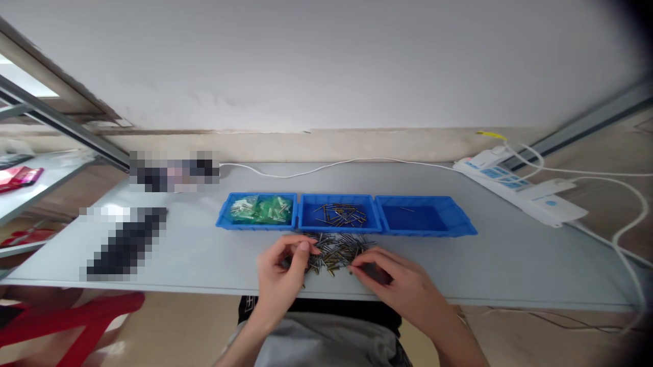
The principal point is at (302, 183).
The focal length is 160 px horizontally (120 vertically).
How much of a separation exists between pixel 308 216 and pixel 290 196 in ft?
0.23

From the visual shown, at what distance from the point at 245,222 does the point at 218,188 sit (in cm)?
17.9

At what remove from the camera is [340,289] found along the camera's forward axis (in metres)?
0.25

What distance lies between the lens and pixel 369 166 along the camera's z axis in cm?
46.3

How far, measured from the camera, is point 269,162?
0.47 metres

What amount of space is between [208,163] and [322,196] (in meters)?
0.32

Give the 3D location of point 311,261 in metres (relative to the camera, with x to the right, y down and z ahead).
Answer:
(0.016, 0.181, 0.277)

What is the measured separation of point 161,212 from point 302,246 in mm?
350

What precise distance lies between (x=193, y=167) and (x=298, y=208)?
310 millimetres

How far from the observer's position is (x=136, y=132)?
0.41m

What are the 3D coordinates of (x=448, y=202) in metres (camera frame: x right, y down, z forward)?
(0.286, 0.051, 0.312)

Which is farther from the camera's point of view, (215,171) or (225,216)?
(215,171)

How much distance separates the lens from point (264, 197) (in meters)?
0.34

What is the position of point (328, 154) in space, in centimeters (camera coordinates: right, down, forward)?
(7.4, -10.7, 44.4)

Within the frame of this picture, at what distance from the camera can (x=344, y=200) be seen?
342 mm

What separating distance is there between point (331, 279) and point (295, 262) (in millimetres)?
107

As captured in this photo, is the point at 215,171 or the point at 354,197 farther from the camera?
the point at 215,171

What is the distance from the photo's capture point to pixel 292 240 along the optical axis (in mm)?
230

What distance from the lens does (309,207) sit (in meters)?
0.36

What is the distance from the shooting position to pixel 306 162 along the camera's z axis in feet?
1.56
